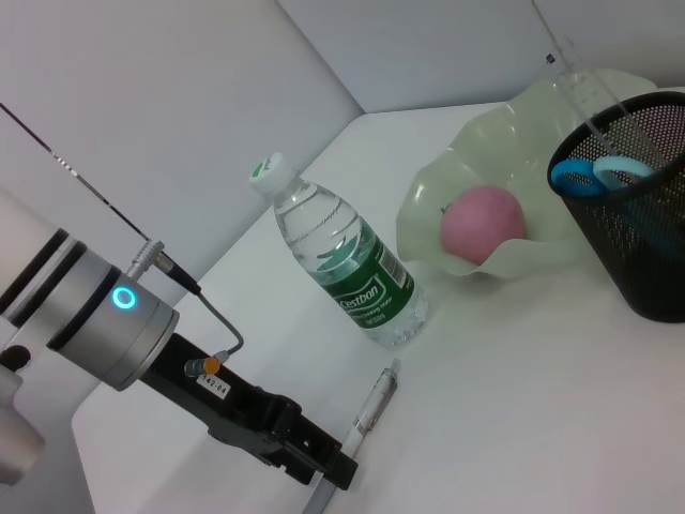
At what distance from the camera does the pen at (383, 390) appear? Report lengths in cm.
Looks like 47.9 centimetres.
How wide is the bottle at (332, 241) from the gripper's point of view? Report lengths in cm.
Probably around 5.7 centimetres.
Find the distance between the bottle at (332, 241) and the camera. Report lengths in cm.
The bottle at (332, 241) sits about 47.0 centimetres away.
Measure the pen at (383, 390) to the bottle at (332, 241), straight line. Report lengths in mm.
I get 117 millimetres.
